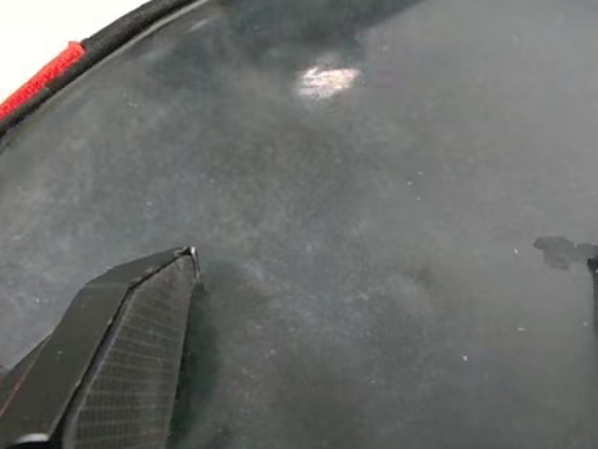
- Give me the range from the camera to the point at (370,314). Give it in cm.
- 10.3 cm
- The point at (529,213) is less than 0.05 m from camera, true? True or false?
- False
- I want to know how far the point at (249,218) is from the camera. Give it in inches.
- 4.5 in
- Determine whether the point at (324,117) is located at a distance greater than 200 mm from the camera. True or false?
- False
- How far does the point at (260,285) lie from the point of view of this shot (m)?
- 0.108 m
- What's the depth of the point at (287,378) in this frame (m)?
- 0.099 m
